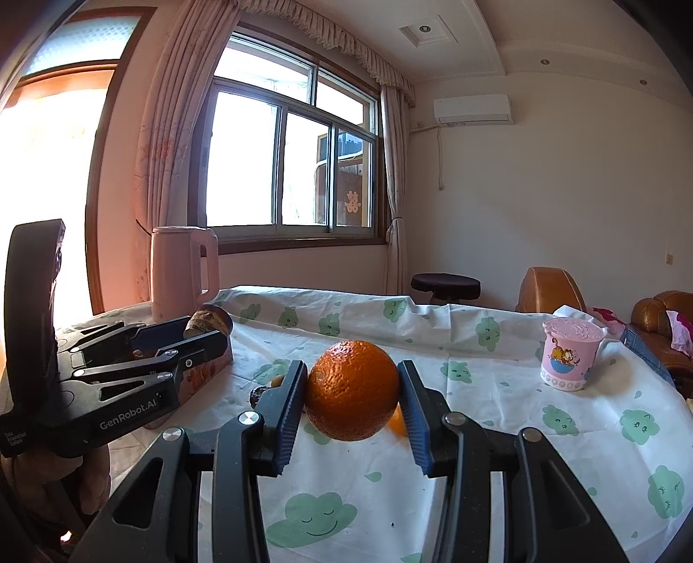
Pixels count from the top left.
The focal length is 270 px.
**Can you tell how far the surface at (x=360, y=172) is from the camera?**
7.5 ft.

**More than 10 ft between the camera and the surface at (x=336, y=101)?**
No.

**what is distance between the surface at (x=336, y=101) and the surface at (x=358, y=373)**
8.3 ft.

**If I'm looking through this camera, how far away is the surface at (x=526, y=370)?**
1.1 ft.

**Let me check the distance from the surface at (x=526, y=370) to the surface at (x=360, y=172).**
7.6 ft.

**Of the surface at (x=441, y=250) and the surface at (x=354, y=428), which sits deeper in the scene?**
The surface at (x=441, y=250).

